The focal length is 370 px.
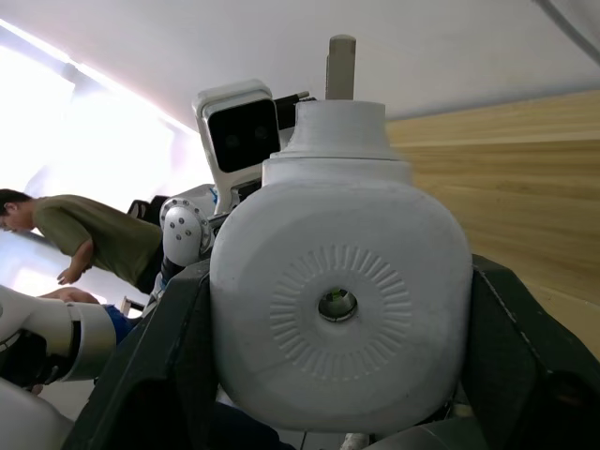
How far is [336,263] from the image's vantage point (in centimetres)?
7.6

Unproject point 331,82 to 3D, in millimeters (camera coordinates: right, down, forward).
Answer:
(8, -39, 97)

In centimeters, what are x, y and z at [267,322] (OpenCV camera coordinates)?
(-0.7, 2.0, 7.7)

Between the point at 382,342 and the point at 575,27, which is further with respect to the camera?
the point at 575,27

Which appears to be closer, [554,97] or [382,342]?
[382,342]

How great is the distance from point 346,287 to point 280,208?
0.022 metres

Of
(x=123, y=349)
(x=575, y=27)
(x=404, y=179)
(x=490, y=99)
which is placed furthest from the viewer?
(x=490, y=99)

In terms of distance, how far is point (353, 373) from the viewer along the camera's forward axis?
79 millimetres

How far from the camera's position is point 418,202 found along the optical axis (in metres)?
0.075

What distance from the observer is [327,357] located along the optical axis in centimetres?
7.9

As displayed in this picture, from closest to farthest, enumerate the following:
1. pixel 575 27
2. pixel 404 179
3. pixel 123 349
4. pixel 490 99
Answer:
pixel 123 349 < pixel 404 179 < pixel 575 27 < pixel 490 99

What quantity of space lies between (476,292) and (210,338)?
58 millimetres

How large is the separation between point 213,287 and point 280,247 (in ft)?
0.056

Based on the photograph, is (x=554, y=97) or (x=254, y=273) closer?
(x=254, y=273)

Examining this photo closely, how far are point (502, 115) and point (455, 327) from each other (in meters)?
0.429

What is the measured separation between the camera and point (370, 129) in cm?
8.6

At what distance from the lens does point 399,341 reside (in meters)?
0.078

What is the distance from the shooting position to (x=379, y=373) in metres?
0.079

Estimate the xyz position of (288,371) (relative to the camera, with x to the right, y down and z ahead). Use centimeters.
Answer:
(-0.3, 3.1, 7.9)

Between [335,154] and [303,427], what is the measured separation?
62mm

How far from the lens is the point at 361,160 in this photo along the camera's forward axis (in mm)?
83

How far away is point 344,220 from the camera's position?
75mm

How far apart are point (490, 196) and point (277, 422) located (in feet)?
1.221
